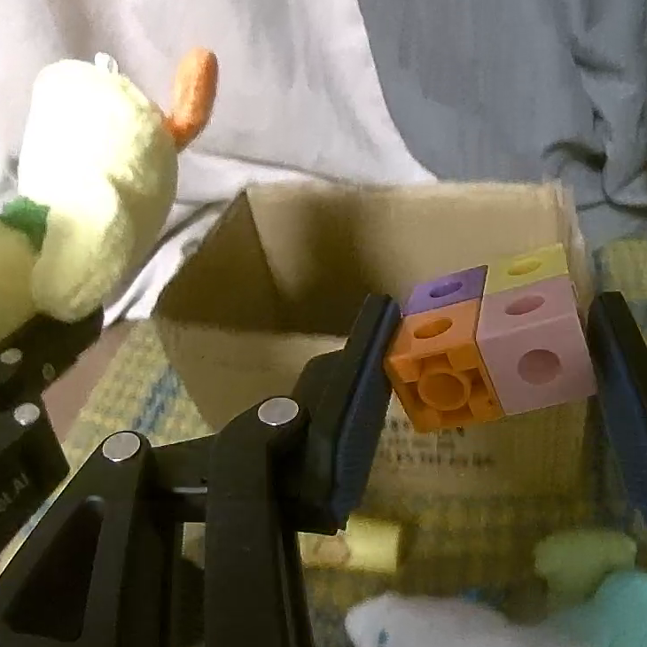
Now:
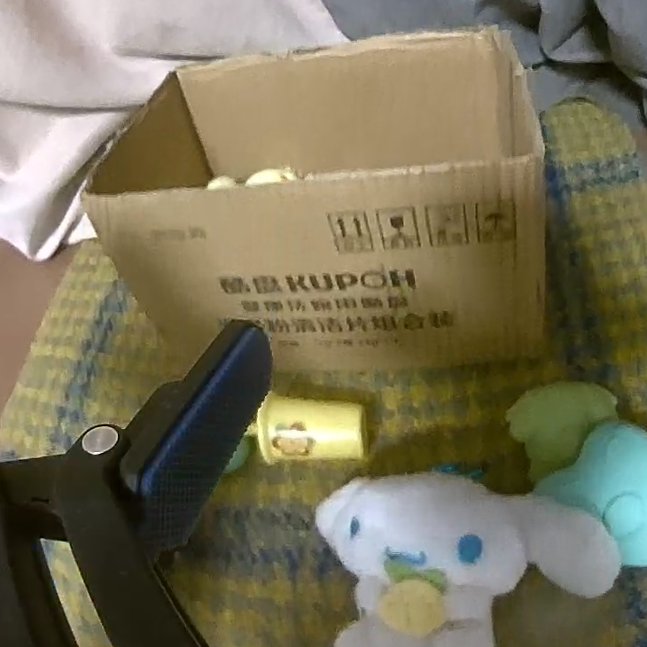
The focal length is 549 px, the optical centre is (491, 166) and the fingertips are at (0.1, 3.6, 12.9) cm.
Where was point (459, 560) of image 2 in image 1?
out of view
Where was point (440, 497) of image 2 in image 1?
[463, 621]
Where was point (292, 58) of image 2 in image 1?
[361, 195]
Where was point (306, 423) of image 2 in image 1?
[346, 535]
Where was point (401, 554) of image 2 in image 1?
out of view
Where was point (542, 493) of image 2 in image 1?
[556, 625]
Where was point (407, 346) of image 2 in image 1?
[449, 476]
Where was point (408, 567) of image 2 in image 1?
out of view
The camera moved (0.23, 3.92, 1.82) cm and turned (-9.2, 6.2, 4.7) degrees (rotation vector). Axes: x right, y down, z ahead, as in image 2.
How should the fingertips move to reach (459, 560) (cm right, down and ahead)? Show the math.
Match in image 1: out of view, so can't triangulate
Depth by eye ≈ 16.7 cm
Right of the camera ≈ -1.2 cm
Down from the camera ≈ 14.8 cm
Offset = (right, down, depth) - fingertips = (-1.2, 14.8, 16.7) - (0.1, 3.6, 12.9) = (-1.3, 11.2, 3.8) cm
If I closed now, would that point be between the fingertips? no
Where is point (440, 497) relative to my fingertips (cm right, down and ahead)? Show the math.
Match in image 1: (463, 621)
Lens distortion: too large to triangulate
Depth by eye ≈ 18.7 cm
Right of the camera ≈ -2.0 cm
Down from the camera ≈ 13.0 cm
Offset = (right, down, depth) - fingertips = (-2.0, 13.0, 18.7) - (0.1, 3.6, 12.9) = (-2.1, 9.4, 5.8) cm
If I closed now, would that point be between the fingertips? no
